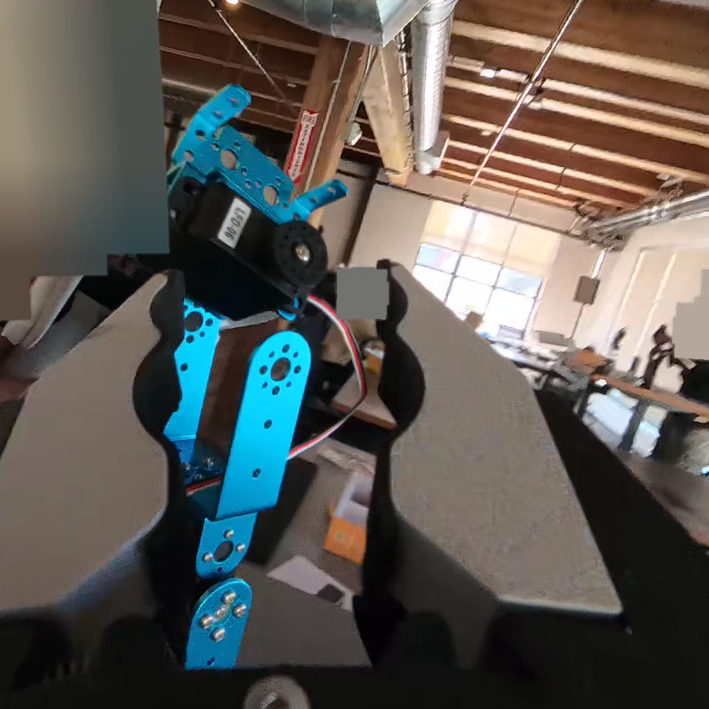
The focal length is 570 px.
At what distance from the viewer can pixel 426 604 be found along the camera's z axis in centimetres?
7.4

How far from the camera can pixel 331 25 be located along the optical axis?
2.673 meters

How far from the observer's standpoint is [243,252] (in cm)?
16.6

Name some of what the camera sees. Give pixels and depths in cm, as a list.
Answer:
- black servo (247,241): 16.7 cm
- small orange box (346,530): 135.7 cm

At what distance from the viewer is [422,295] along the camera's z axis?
119 millimetres

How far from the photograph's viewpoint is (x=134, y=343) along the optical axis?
9.9cm

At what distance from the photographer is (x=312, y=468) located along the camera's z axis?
1.787 metres

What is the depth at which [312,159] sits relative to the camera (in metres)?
3.480

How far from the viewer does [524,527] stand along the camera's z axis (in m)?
0.076

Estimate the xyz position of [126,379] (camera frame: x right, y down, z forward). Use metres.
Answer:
(-0.039, 0.004, 0.091)
